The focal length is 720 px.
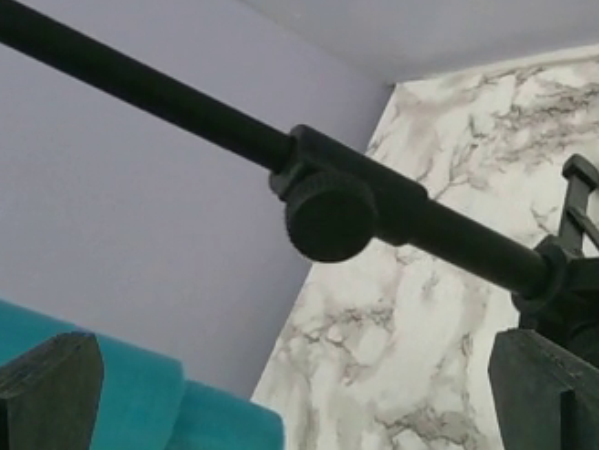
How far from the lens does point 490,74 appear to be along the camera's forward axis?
45.3cm

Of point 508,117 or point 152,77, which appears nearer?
point 152,77

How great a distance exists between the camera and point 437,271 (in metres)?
0.41

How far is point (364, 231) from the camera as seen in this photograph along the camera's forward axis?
167 mm

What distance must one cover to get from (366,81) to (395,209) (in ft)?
1.57

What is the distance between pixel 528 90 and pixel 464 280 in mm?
115

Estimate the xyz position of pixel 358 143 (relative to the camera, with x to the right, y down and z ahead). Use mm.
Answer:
(53, -72, 643)

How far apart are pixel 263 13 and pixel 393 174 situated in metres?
0.46

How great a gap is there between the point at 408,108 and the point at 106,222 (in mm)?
260

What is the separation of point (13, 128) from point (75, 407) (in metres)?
0.48

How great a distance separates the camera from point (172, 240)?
0.61m

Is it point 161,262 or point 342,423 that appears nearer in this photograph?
point 342,423

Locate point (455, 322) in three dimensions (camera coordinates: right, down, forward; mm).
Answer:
(82, 51, 371)

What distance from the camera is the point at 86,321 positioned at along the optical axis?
60.0cm

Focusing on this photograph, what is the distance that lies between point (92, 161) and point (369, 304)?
26.5 centimetres

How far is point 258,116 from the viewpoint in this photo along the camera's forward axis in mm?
619

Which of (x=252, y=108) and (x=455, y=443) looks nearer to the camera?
(x=455, y=443)

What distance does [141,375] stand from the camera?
186 millimetres

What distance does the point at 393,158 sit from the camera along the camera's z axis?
533mm

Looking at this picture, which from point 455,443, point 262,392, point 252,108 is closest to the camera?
point 455,443

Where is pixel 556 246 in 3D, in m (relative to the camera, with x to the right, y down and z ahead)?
(0.076, 0.006, 0.209)

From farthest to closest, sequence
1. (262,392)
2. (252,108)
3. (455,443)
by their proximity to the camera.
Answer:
1. (252,108)
2. (262,392)
3. (455,443)

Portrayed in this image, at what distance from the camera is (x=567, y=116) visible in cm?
35.8
